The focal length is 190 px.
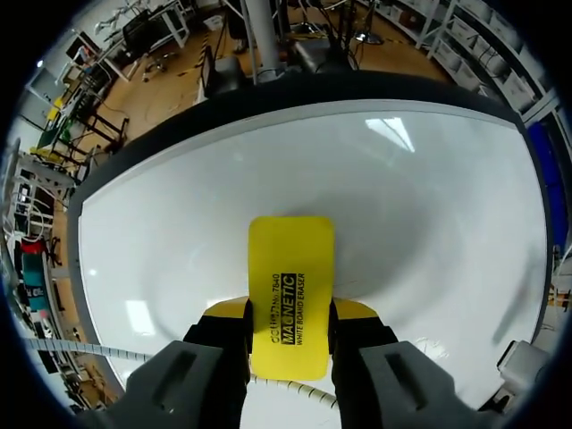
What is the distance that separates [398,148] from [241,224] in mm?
146

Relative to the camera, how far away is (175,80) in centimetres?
117.7

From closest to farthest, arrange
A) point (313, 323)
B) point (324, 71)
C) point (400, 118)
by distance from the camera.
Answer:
point (313, 323), point (400, 118), point (324, 71)

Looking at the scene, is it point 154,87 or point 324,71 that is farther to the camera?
point 154,87

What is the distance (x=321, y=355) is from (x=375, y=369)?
0.173 feet

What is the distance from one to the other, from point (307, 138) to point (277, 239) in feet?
0.30

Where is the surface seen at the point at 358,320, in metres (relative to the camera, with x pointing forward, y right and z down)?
(0.074, 0.032, 0.047)

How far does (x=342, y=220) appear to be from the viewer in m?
0.13

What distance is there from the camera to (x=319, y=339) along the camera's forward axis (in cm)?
8.6

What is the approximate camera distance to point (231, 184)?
14.3 cm

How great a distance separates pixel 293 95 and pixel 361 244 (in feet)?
0.48

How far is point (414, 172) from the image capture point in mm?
133

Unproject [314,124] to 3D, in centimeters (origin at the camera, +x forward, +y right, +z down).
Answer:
(14.5, 2.0, -8.0)

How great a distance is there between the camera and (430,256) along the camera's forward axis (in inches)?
4.81

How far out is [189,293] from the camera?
0.13m

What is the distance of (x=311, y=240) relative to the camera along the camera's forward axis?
9.5cm

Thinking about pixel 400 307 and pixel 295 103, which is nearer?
pixel 400 307

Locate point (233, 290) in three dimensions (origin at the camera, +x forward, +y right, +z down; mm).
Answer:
(132, -43, 54)

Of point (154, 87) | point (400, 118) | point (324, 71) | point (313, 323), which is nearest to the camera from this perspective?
point (313, 323)

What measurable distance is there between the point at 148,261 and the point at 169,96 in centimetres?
176.2

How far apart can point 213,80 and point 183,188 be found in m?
0.86

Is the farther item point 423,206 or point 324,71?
point 324,71

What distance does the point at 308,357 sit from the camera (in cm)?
8.4
